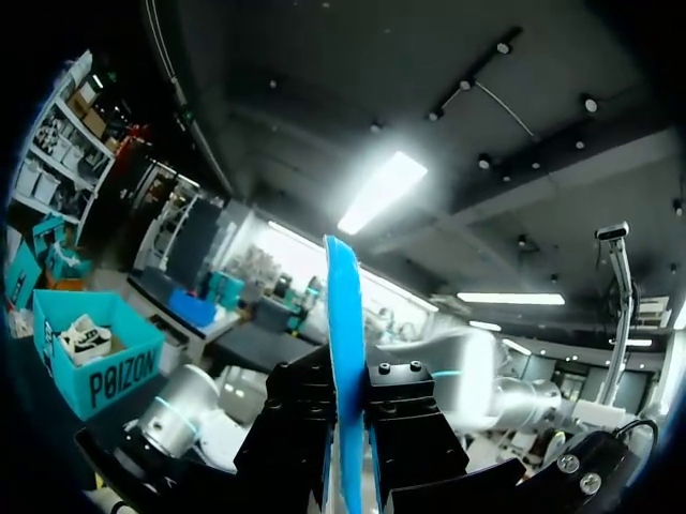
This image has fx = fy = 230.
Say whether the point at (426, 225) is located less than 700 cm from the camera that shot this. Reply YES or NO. YES
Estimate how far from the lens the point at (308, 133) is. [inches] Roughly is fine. ~107 in
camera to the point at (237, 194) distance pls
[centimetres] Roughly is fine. ~472 cm
